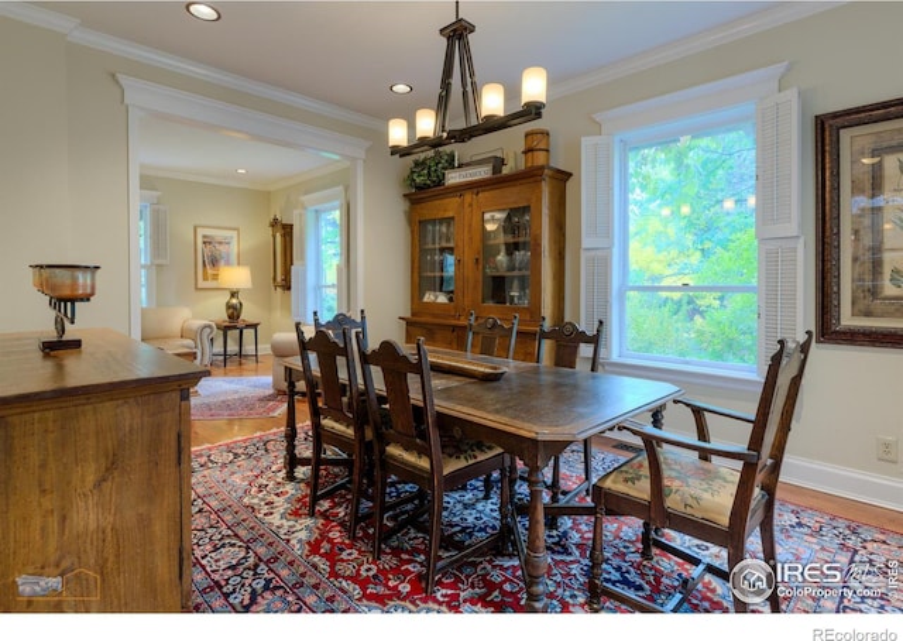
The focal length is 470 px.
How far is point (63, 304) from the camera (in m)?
1.523
